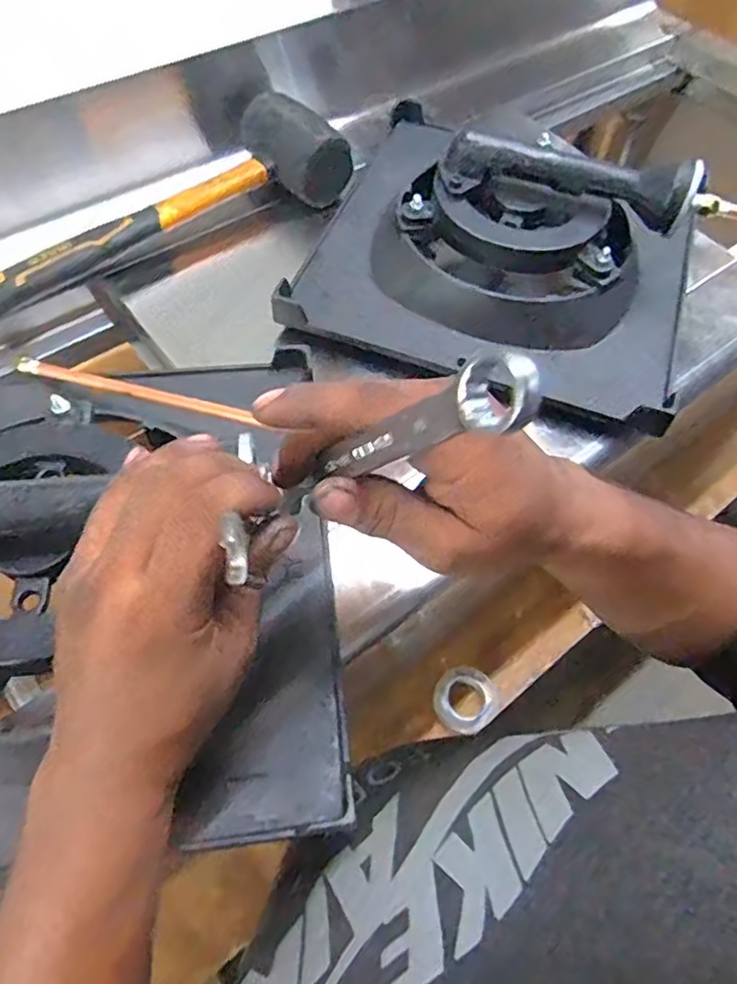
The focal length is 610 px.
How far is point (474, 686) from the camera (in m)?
0.617
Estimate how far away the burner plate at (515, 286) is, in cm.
45.5
